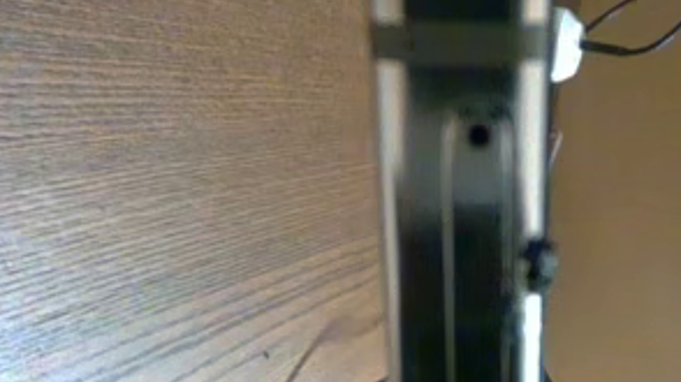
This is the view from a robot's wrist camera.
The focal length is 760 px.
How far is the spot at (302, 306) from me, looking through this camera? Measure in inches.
13.4 in.
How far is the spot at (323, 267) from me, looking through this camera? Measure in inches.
13.8 in.
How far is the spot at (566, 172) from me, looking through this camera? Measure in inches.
34.9 in.
